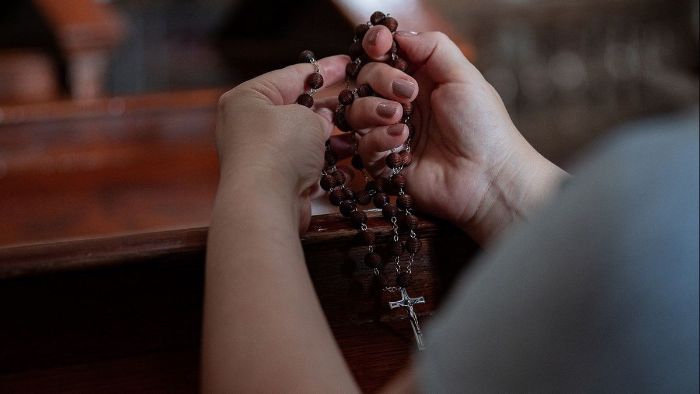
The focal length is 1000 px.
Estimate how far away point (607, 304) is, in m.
0.395
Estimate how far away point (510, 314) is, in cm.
40.6
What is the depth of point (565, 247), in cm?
40.0
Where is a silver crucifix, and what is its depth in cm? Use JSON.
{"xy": [410, 314], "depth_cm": 61.1}
